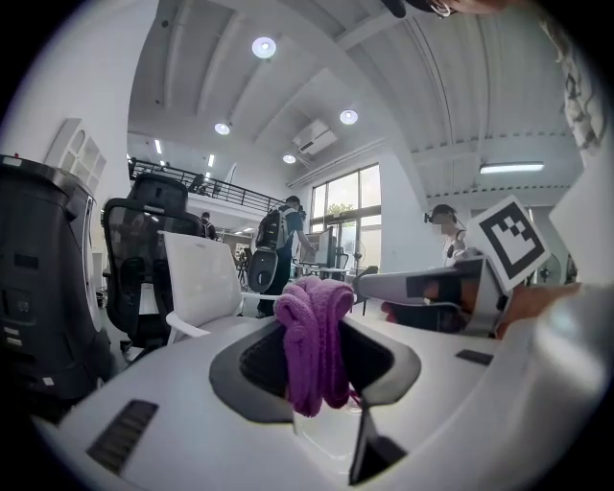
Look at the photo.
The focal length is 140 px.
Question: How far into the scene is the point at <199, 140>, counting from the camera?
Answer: 3919mm

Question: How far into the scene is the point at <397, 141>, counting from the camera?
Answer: 1415mm

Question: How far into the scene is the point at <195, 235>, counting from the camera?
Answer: 653mm

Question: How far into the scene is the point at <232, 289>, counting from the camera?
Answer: 779mm

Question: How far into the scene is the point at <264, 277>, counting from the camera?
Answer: 1428mm

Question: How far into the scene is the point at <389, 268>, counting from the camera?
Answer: 3730mm

